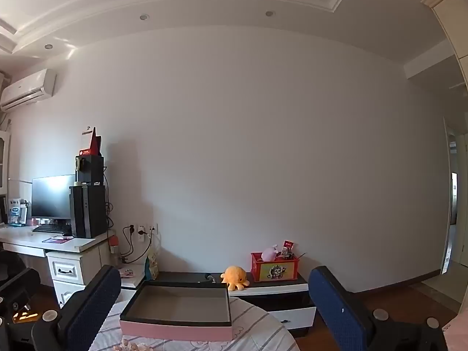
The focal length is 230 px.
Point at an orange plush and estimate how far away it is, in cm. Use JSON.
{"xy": [234, 277], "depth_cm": 143.7}
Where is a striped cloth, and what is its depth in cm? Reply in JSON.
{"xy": [268, 348], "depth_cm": 43.5}
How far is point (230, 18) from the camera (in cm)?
149.2
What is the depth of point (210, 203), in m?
1.71
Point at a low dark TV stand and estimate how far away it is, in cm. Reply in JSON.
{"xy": [272, 288], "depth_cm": 141.8}
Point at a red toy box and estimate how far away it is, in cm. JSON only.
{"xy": [273, 268], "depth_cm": 152.0}
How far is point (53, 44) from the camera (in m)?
1.40
